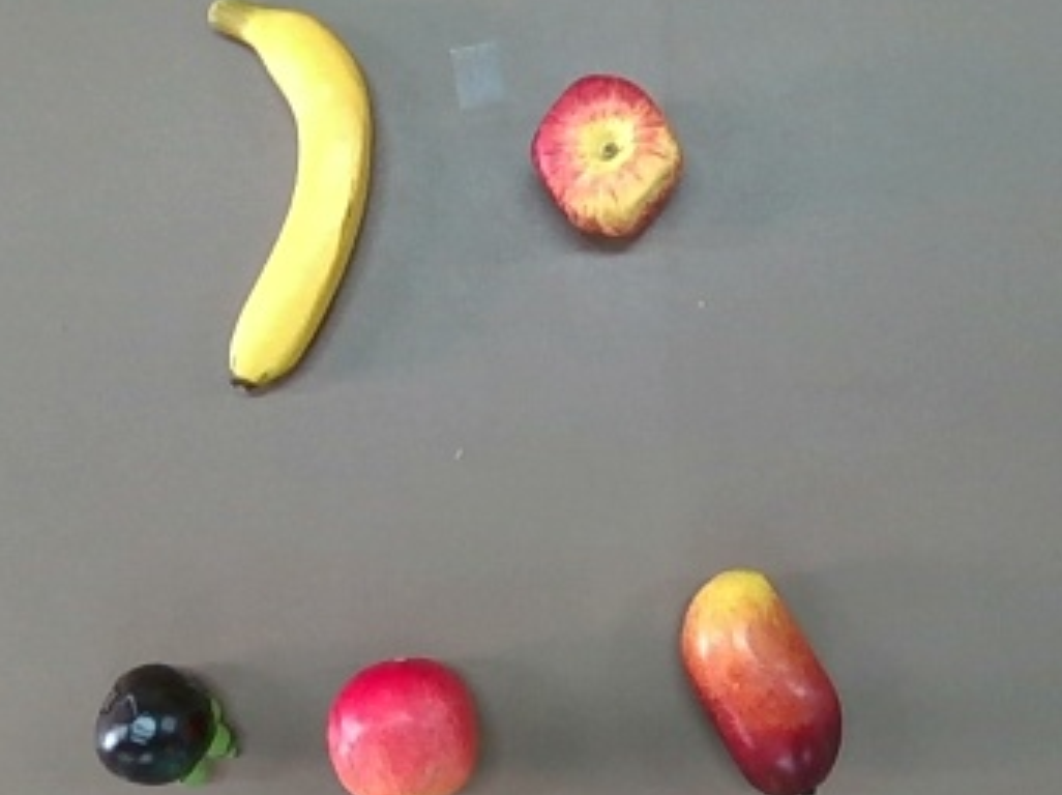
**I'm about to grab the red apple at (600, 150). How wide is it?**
Approx. 6.2 centimeters

